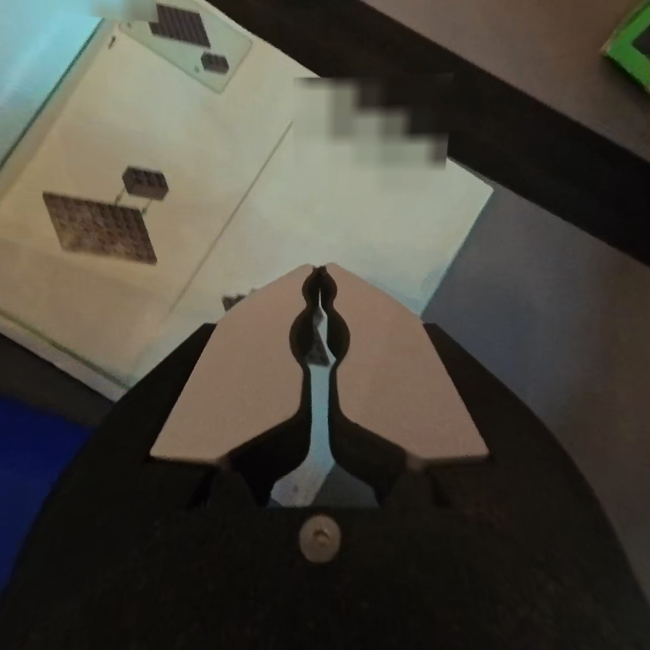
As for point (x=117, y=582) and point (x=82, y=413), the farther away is point (x=82, y=413).
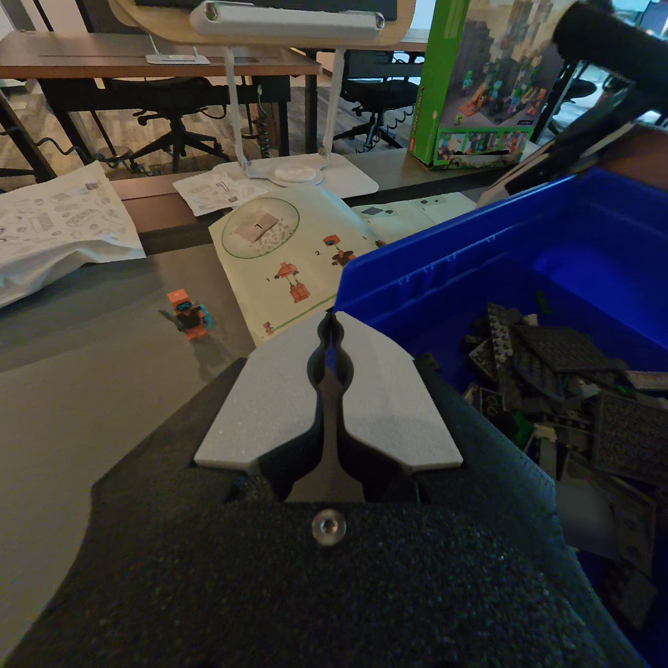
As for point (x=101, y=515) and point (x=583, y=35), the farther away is point (x=583, y=35).
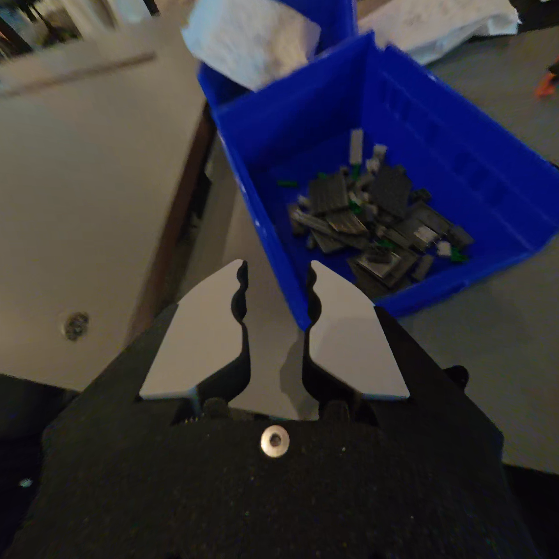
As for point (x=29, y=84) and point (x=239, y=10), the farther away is point (x=29, y=84).
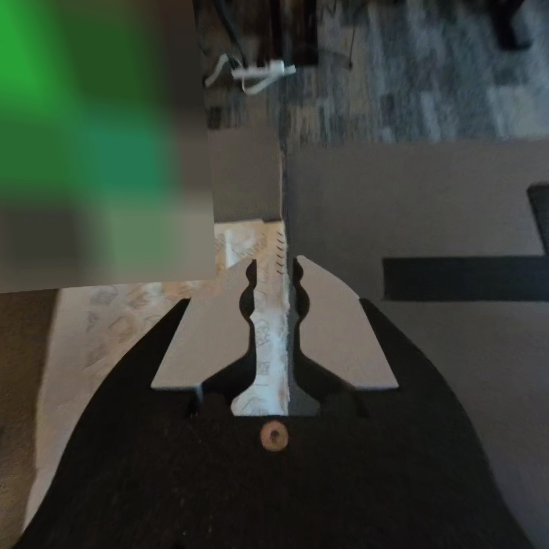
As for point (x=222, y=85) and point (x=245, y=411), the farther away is point (x=222, y=85).
